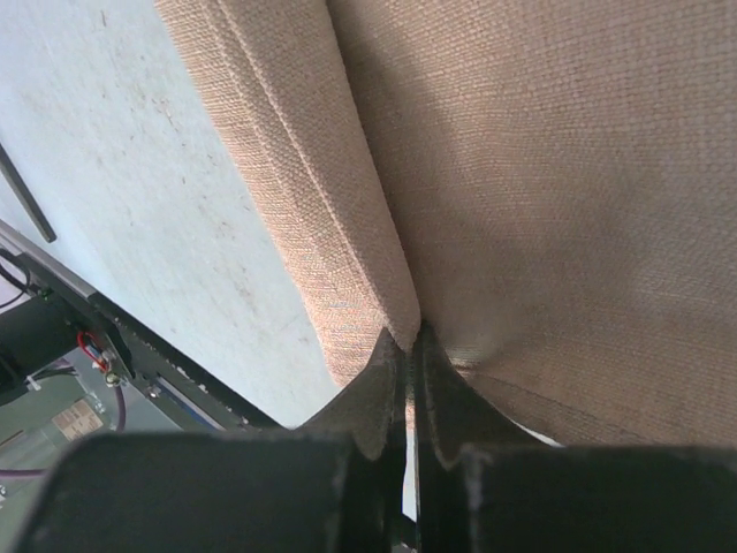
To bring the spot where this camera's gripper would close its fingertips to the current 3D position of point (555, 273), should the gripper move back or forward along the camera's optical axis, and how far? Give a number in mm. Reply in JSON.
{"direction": "back", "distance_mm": 40}

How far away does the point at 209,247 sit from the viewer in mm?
239

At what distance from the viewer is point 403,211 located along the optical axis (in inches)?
5.19

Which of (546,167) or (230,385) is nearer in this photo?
(546,167)

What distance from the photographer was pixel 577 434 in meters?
0.126

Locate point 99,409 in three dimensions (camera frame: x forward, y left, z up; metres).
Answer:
(0.859, 0.440, -0.219)

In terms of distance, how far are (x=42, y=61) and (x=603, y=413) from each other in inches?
11.35

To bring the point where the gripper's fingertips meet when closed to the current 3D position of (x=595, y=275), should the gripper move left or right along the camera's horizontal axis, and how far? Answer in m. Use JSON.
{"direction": "right", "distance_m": 0.035}

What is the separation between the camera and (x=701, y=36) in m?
0.069

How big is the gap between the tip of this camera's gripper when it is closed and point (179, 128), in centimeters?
12.3

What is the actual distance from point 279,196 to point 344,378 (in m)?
0.072

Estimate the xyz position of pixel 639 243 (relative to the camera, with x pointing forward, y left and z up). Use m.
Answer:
(0.090, -0.052, 0.006)

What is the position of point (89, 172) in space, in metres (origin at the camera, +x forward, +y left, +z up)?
(0.293, 0.156, 0.059)

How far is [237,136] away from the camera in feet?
0.443

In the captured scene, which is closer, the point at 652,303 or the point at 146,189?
the point at 652,303

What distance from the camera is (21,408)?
0.830m

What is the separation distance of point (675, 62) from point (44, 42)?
267 millimetres

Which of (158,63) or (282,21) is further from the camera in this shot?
(158,63)

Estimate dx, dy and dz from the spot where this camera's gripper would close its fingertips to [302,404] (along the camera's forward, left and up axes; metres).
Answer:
(0.118, 0.047, -0.051)

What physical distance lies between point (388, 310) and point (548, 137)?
5.9 cm

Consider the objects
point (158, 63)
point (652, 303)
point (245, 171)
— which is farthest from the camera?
point (158, 63)

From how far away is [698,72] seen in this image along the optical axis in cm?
7.1

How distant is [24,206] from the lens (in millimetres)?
418

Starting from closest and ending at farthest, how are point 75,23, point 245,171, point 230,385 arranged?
point 245,171, point 75,23, point 230,385

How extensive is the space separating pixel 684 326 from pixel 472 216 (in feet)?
0.168

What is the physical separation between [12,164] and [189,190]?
262 millimetres

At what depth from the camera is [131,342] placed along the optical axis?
45.0 cm
